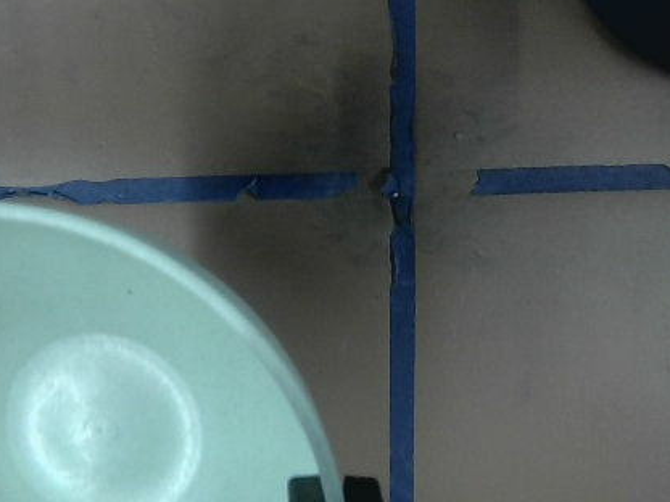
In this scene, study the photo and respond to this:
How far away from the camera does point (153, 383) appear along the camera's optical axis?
20.2 cm

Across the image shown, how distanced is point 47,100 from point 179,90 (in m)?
0.05

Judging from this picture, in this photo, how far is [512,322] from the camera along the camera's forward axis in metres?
0.30

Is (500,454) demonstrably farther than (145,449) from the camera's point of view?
Yes

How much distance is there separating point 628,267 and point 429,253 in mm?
79

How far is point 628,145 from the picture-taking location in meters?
0.29

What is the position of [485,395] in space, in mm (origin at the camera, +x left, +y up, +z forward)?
(-61, -59, 308)

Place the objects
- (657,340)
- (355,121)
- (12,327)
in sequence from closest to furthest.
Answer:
(12,327) < (355,121) < (657,340)

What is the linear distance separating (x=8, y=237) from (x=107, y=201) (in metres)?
0.12

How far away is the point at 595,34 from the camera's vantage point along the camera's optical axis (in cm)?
28.5

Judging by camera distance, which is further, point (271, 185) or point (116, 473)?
point (271, 185)

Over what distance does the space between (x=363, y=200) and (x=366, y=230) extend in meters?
0.01

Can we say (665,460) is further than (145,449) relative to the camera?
Yes

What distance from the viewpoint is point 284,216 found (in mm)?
290

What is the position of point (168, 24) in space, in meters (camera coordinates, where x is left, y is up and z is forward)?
(0.062, 0.085, 0.275)

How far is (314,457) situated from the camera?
0.543 ft

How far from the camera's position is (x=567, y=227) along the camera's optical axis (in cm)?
29.7

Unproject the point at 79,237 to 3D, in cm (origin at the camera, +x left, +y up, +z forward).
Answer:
(6.0, 0.3, 17.0)

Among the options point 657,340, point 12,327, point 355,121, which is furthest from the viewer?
point 657,340

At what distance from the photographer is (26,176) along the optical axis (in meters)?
0.28

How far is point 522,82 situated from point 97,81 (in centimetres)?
16.1

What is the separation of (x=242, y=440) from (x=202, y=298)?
0.133 ft

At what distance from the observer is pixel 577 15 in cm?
28.3
